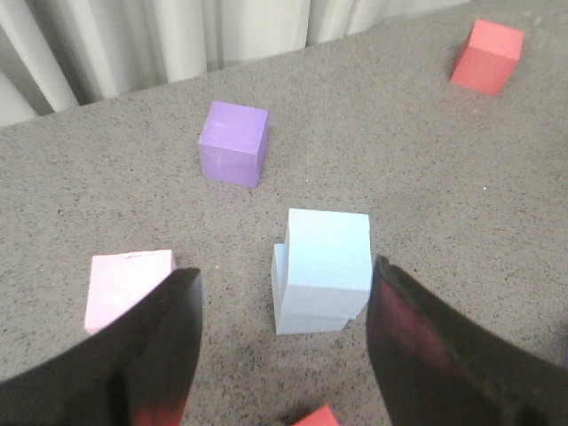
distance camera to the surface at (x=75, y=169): 46.7 cm
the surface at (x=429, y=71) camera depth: 59.5 cm
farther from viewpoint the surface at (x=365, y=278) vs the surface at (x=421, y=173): the surface at (x=421, y=173)
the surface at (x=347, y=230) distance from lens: 31.1 cm
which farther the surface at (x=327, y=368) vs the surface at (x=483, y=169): the surface at (x=483, y=169)
